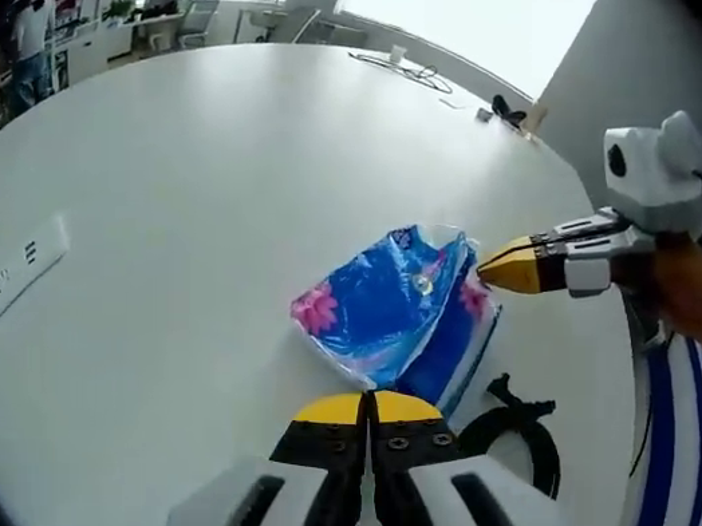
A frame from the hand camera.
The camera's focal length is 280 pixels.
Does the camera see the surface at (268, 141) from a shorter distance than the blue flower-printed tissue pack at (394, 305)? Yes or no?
no
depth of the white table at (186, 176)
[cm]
approximately 21.4 centimeters
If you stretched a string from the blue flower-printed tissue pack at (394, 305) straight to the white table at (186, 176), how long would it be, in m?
approximately 0.208 meters
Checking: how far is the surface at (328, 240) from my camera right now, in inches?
approximately 8.4 inches
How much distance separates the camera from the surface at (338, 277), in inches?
approximately 6.4 inches
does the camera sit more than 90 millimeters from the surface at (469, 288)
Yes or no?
yes
